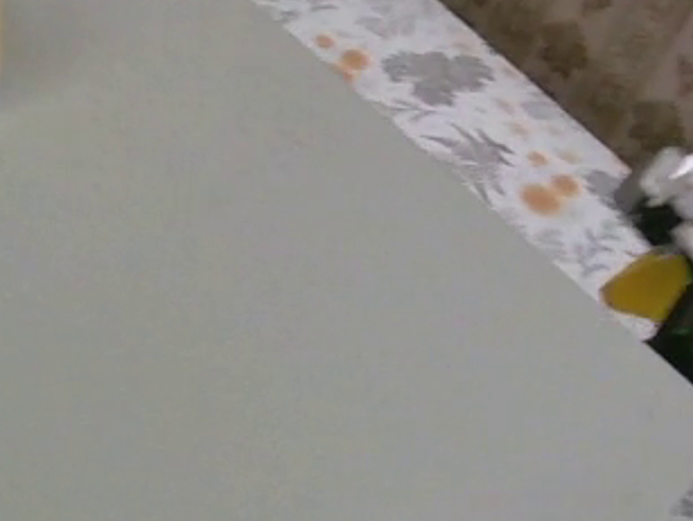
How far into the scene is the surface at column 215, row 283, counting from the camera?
The surface at column 215, row 283 lies at roughly 24.7 cm from the camera.
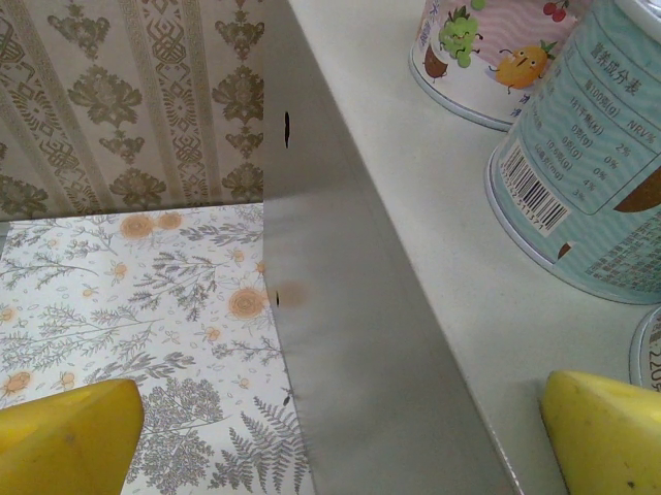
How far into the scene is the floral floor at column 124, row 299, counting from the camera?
The floral floor at column 124, row 299 lies at roughly 46.1 cm from the camera.
